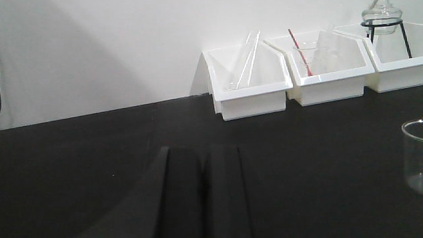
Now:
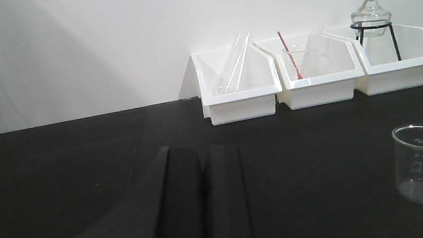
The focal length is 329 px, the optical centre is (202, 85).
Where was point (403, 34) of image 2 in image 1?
[414, 32]
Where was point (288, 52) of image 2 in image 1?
[299, 49]
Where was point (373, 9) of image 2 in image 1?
[384, 7]
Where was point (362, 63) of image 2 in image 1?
[373, 61]
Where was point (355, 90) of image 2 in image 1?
[366, 87]
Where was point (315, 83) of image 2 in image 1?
[326, 79]
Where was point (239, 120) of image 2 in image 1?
[250, 115]
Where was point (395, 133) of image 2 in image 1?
[404, 128]
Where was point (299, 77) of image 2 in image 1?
[309, 74]
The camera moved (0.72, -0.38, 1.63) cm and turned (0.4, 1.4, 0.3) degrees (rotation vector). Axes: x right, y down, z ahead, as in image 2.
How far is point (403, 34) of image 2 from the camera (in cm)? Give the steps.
Same point in image 1: (414, 32)
Lens distortion: small
Corrected for the turn = (414, 32) rotated by (-0.4, -1.4, -0.3) degrees = (402, 34)
Parallax in x = 402 − 403 = -1 px, too small to triangulate
Estimated depth ≈ 72.8 cm
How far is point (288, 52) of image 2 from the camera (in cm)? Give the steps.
Same point in image 1: (299, 49)
Lens distortion: small
Corrected for the turn = (299, 49) rotated by (-0.4, -1.4, -0.3) degrees = (290, 51)
Parallax in x = 290 − 288 = 2 px, too small to triangulate
Estimated depth ≈ 80.7 cm
